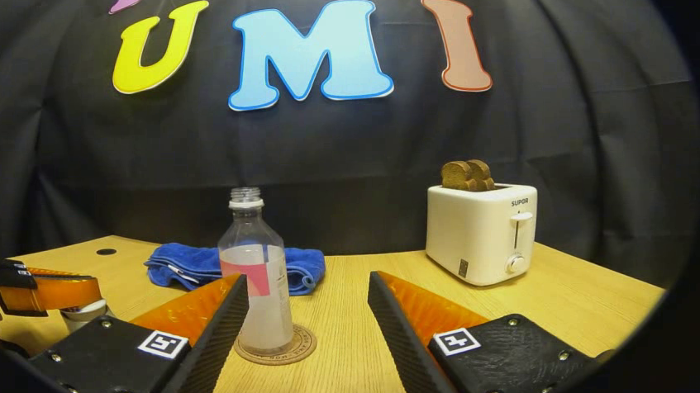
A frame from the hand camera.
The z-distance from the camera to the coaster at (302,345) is 23.8 centimetres.
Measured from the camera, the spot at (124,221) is 54.4 centimetres away.
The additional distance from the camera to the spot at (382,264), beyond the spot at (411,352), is 41.4 centimetres.
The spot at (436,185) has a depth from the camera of 53.1 centimetres.
